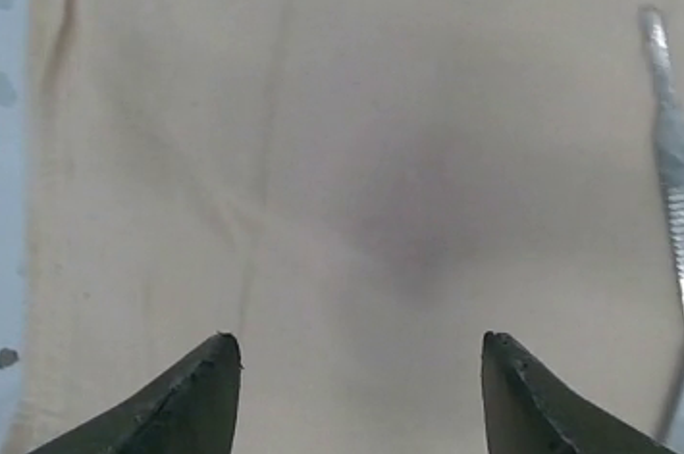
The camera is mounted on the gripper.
For alignment with the smooth tan cloth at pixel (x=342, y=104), what lateral step should the arm take, in inches? 0.3 inches to the left
how much further forward from fingertips to the smooth tan cloth
Measure in inches. 2.7 inches
